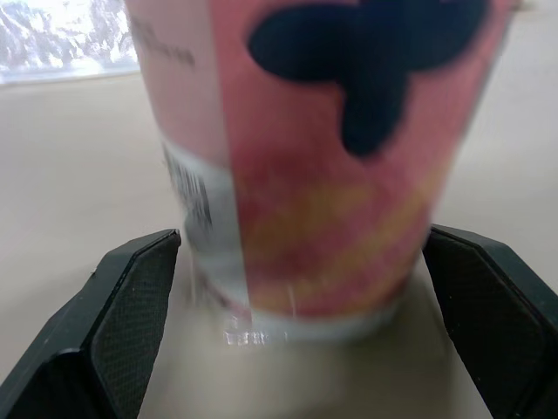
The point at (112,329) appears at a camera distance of 6.0 cm.
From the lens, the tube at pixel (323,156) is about 5.2 cm away.
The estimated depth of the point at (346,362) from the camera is 8.4 cm.
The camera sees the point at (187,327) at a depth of 9.0 cm.
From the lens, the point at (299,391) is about 7.9 cm away.
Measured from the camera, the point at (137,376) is 6.8 cm away.
